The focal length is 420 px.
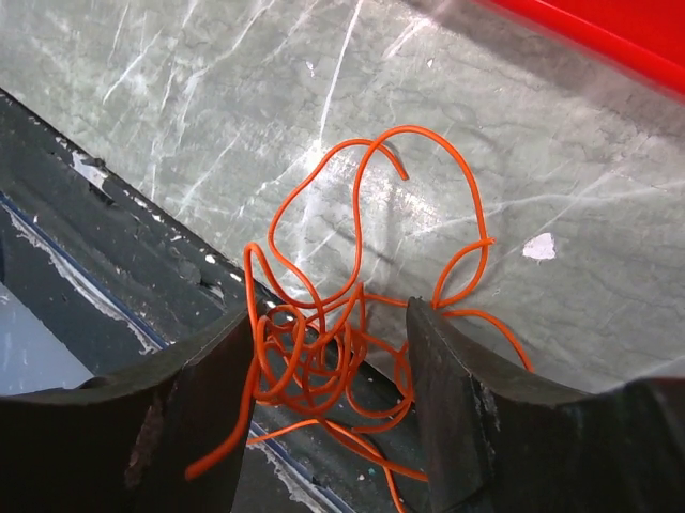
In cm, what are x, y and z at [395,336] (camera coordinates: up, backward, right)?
(-3.1, -15.9, 1.7)

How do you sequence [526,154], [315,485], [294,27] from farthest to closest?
1. [315,485]
2. [294,27]
3. [526,154]

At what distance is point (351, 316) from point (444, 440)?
0.08 metres

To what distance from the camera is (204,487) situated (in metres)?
0.09

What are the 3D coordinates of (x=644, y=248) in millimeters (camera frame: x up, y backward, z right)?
(2, -118, 83)

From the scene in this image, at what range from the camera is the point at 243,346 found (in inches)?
4.67

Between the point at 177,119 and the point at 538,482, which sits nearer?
the point at 538,482

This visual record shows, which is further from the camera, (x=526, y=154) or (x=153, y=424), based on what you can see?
(x=526, y=154)

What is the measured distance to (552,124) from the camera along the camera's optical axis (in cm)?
12.3

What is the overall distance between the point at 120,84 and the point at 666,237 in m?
0.23

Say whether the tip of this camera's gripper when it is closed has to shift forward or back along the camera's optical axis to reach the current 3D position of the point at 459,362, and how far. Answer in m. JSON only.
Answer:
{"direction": "back", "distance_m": 0.062}

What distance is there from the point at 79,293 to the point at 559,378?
249 mm

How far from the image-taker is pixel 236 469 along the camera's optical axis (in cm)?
11.3

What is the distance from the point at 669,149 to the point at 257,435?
0.19 metres

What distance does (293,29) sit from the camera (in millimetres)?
156

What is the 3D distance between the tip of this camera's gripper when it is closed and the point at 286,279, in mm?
37

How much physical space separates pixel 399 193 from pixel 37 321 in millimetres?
260

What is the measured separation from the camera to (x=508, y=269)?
0.14m

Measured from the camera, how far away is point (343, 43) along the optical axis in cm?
14.8

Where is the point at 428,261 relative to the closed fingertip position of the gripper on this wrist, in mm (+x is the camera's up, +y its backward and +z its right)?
(16, 1, 32)

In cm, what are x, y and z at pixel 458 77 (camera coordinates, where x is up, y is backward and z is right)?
(5.6, -13.3, 3.4)

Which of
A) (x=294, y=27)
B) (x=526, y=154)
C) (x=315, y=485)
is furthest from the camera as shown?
(x=315, y=485)

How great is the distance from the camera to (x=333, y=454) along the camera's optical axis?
180 millimetres

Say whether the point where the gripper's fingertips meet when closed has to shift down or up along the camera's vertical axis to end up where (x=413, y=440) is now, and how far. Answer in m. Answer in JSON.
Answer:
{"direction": "down", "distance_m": 0.053}

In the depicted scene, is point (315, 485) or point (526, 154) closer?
point (526, 154)

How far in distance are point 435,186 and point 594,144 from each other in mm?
48

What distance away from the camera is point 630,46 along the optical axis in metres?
0.09
